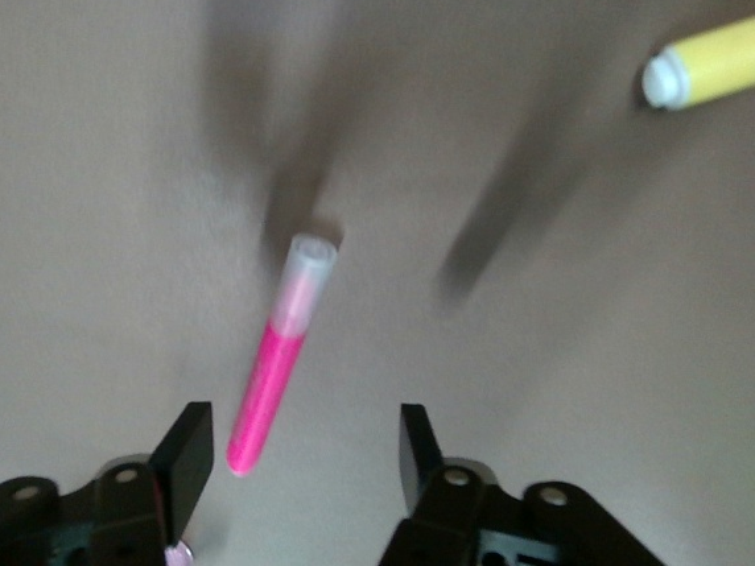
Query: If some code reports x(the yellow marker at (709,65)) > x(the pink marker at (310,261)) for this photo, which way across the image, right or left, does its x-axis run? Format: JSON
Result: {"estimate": "right"}
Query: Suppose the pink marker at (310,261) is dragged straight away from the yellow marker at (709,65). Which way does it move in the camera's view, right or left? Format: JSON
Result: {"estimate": "left"}
